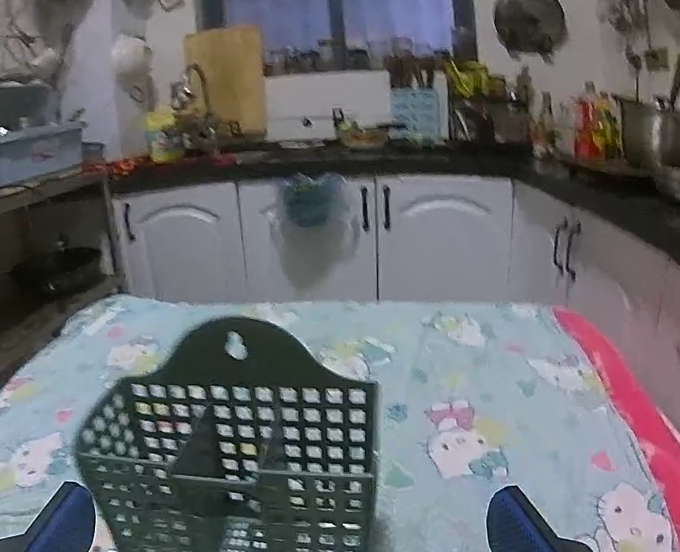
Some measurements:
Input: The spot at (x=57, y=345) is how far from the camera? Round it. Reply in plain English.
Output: Somewhere near 63 cm.
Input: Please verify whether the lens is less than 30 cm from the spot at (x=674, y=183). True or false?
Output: false
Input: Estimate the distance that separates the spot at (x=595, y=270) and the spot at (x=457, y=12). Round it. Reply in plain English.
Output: It comes to 146 cm.
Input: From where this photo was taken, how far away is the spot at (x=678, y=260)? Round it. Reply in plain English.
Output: Maybe 53 cm.
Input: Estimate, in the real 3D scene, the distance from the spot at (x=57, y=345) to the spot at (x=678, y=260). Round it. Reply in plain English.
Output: Looks like 88 cm.
